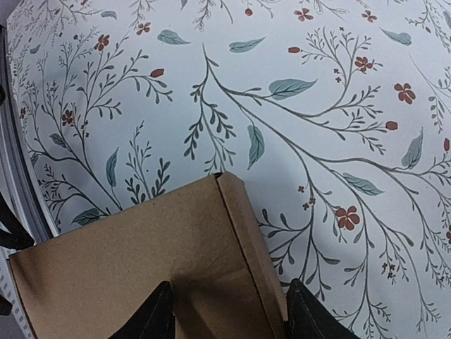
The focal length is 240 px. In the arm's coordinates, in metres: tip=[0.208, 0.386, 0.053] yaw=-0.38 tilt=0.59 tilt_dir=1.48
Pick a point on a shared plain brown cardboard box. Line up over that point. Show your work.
Shared plain brown cardboard box: at (194, 238)
Going straight down, the gripper lands at: (229, 292)
Offset right in the image ≈ -0.013 m
Offset up in the image ≈ 0.025 m
Image right, in the arm's axes = (cos(yaw), sin(yaw)) = (cos(-0.38), sin(-0.38)) = (0.929, -0.371)
Image up, in the arm's axes = (-sin(yaw), cos(yaw)) = (0.371, 0.929)
Move = offset right · image right + offset up · image up = -0.013 · (0.929, -0.371) + 0.025 · (0.371, 0.929) = (-0.003, 0.028) m
Target = tip + move = (0.208, 0.386) + (-0.003, 0.028) = (0.205, 0.414) m
Length of the move = √((-0.003)² + 0.028²) = 0.028 m
Lined up before the move (within 0.02 m)? 0.028 ≥ 0.02, so no
